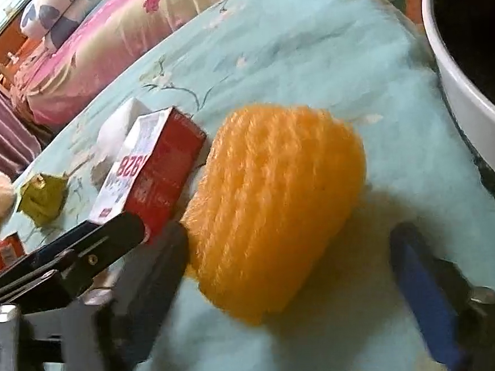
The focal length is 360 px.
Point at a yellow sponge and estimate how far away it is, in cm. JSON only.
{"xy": [285, 171], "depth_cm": 11.1}
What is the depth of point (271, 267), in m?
0.11
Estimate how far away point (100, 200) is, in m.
0.21
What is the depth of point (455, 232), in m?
0.11
